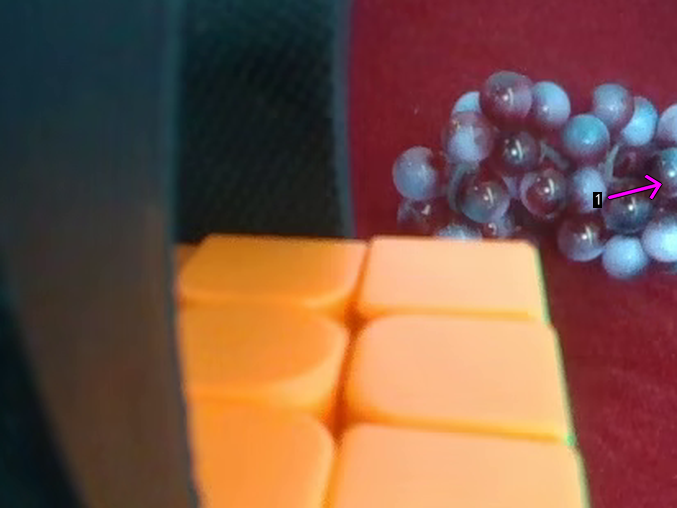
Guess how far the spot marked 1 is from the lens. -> 34.3cm.
